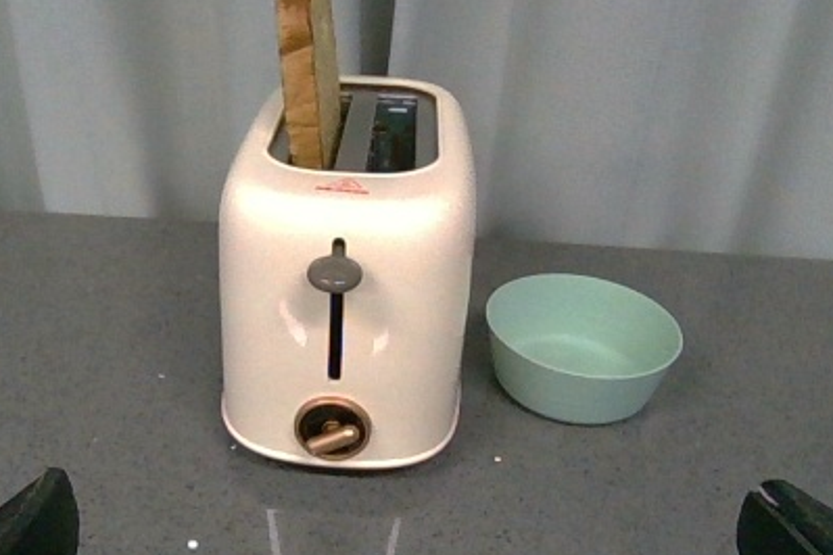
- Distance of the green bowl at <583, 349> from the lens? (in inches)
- 22.2 inches.
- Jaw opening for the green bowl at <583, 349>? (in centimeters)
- 11.3 centimeters.
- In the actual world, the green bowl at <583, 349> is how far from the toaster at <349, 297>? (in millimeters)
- 246 millimeters.
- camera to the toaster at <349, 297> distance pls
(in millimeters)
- 381 millimeters.
